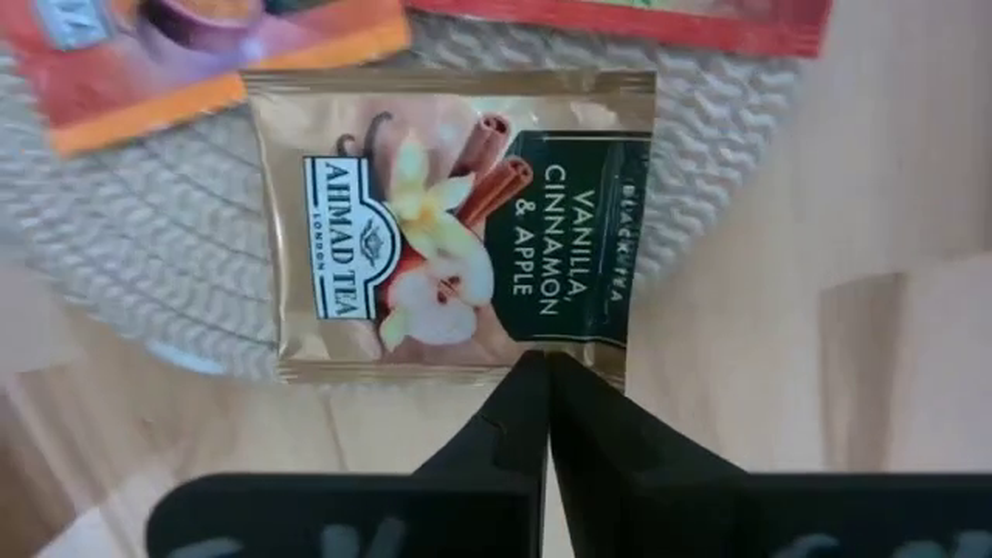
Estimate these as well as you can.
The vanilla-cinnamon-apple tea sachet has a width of 0.07 metres.
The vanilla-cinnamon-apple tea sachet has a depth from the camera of 0.10 metres.
